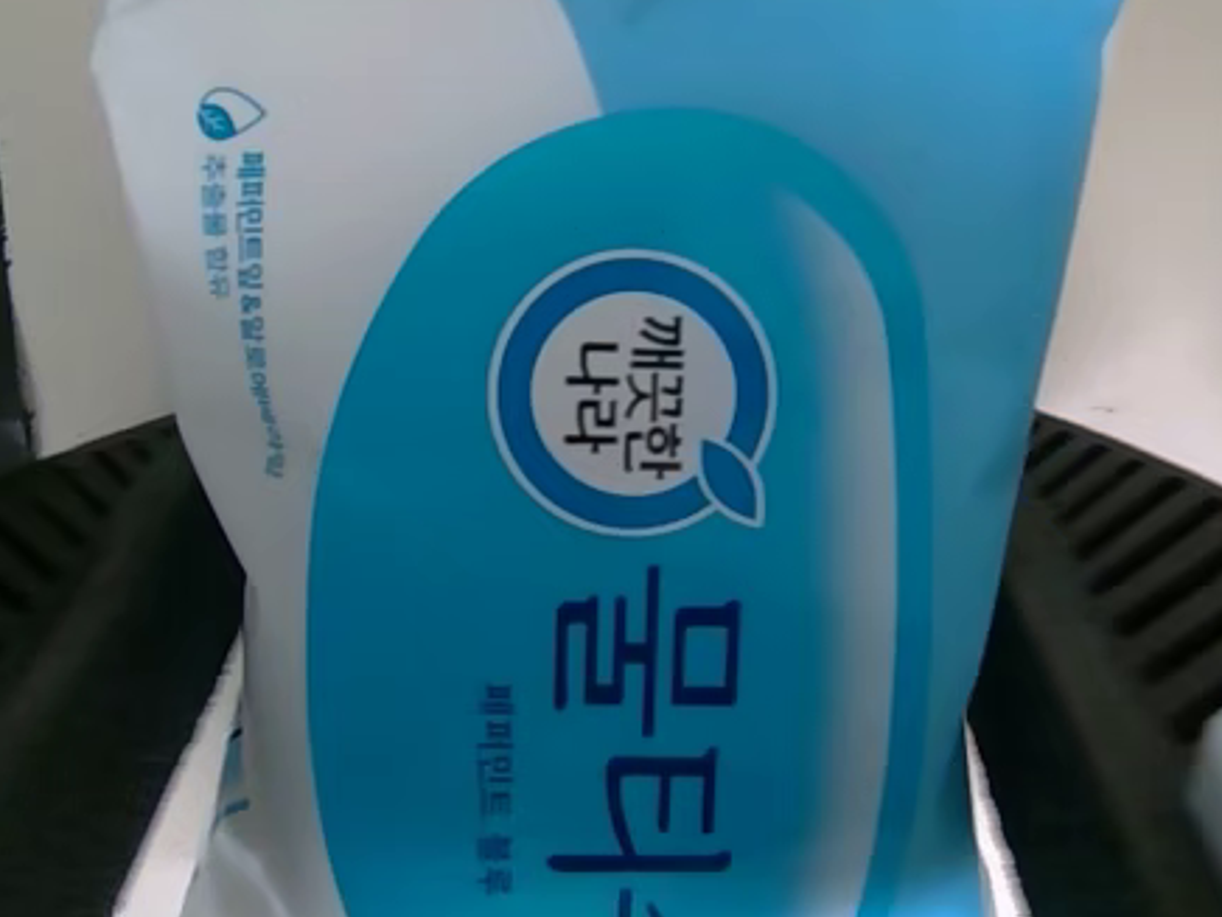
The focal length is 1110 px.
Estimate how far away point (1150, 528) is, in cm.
8.9
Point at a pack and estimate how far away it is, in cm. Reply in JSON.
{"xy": [603, 152], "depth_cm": 7.1}
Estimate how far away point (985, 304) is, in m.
0.076
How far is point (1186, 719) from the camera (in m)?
0.069
